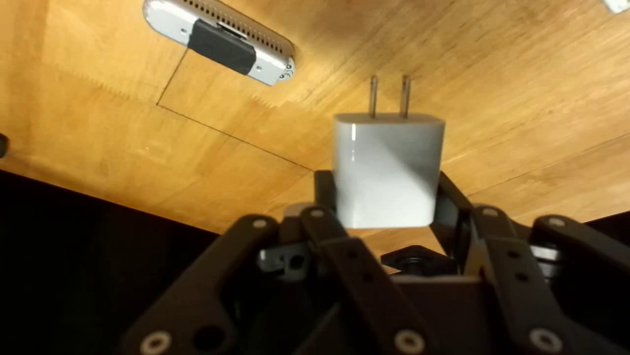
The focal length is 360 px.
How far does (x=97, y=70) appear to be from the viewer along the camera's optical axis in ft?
0.863

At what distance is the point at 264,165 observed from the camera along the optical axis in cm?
35.9

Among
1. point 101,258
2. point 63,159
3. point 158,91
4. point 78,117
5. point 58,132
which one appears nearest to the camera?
point 158,91

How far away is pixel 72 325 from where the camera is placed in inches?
15.56

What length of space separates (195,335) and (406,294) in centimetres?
4.9

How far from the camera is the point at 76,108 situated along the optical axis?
11.85 inches

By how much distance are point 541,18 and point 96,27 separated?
0.272m

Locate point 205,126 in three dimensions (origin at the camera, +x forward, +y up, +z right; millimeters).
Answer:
(311, 45, -95)

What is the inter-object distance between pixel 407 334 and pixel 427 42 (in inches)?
7.99

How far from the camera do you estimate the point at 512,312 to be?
0.242 feet

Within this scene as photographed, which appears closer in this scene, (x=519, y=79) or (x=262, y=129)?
(x=519, y=79)

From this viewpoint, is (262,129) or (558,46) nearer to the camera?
(558,46)

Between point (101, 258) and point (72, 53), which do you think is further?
point (101, 258)

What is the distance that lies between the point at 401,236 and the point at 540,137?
0.773 ft

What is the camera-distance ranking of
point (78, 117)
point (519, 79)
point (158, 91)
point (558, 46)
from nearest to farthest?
point (558, 46), point (519, 79), point (158, 91), point (78, 117)

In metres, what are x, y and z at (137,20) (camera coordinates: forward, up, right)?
(0.226, 0.099, -0.112)

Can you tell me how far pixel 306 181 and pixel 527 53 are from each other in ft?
0.738

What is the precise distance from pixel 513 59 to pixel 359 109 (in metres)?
0.107

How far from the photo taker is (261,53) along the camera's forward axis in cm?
21.1

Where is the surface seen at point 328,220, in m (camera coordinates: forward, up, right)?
(0.120, -0.014, 0.004)

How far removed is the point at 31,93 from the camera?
0.289m

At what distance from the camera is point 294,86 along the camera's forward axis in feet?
0.868

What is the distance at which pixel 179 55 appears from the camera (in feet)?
0.811
